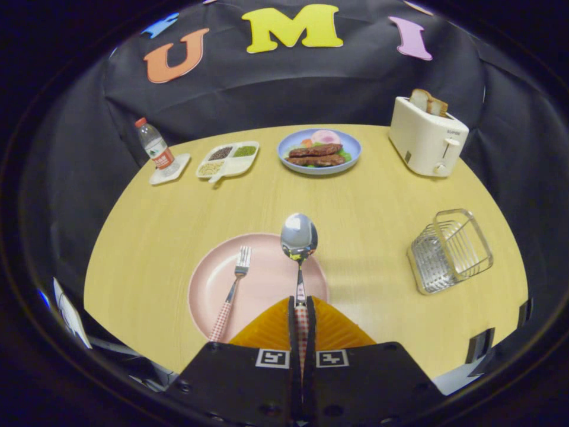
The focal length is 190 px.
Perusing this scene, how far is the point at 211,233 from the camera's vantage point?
35.2 centimetres

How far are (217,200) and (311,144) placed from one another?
0.285 meters

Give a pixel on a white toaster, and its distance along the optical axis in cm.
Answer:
(427, 137), 28.0 cm

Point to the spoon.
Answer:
(299, 239)

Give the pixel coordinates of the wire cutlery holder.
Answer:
(451,250)

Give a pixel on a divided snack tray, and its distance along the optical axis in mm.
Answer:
(227, 159), 476 mm

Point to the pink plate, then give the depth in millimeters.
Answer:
[207, 284], 267 millimeters

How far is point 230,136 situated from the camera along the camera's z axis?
606 millimetres

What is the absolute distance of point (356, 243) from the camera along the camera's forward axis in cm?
29.4

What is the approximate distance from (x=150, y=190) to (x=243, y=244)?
0.431 metres

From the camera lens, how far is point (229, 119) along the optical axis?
661 mm

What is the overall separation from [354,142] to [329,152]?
0.100 meters

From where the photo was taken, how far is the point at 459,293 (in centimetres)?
18.4

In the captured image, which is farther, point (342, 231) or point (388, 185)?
point (388, 185)

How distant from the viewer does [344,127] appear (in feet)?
1.802

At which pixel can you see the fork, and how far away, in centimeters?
(231, 293), 25.1 centimeters

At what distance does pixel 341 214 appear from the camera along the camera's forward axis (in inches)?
13.21

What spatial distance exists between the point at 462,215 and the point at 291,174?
1.160 ft

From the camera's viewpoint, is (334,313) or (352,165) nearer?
(334,313)

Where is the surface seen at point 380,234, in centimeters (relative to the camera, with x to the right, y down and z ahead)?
(16.2, 4.1, 29.5)

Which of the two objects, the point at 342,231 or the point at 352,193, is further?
the point at 352,193

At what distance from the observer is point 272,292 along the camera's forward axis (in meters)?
0.254

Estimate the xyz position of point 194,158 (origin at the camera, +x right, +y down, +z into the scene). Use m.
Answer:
(-0.295, -0.202, 0.546)
